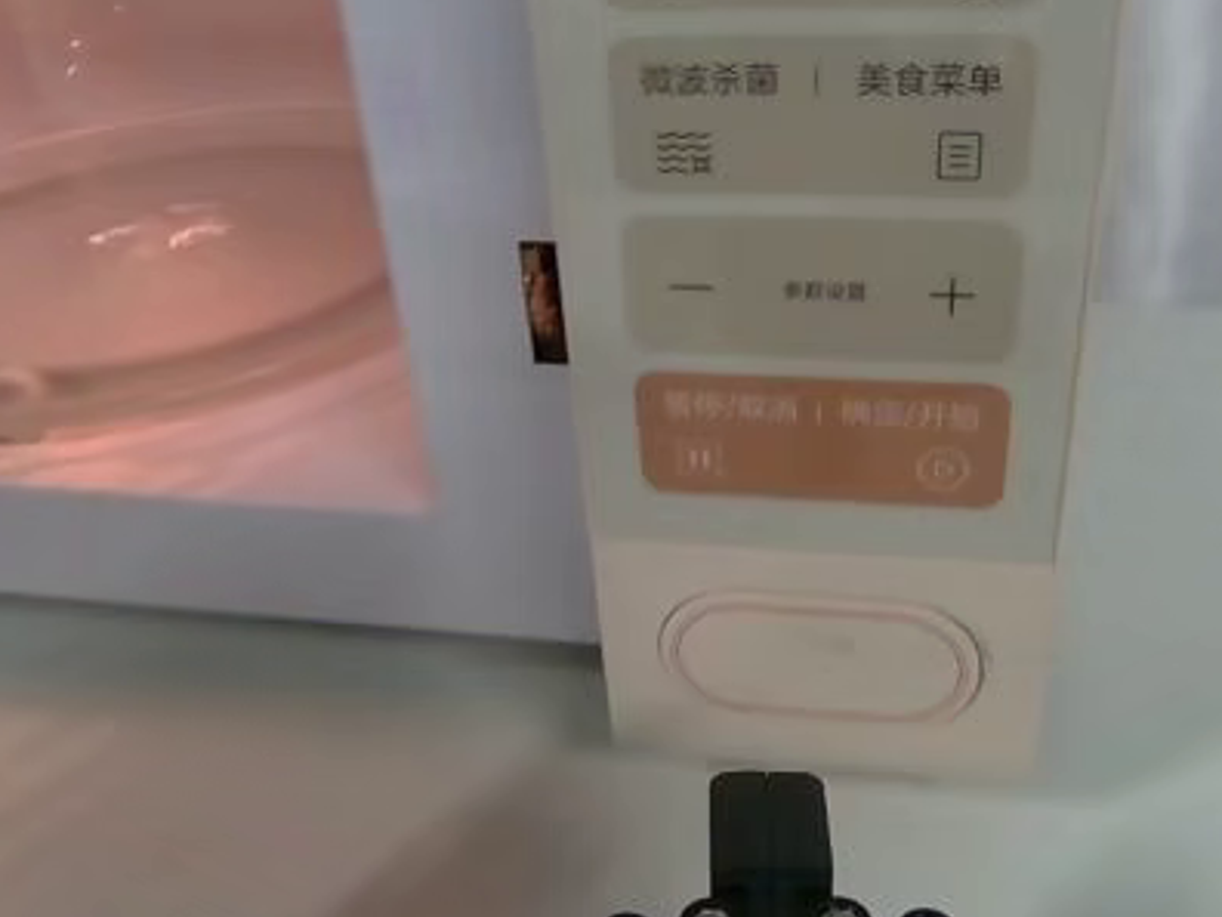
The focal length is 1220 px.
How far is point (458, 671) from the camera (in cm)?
27.6
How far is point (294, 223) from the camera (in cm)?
38.0
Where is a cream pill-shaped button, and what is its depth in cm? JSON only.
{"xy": [757, 653], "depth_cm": 21.9}
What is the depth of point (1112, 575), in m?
0.297
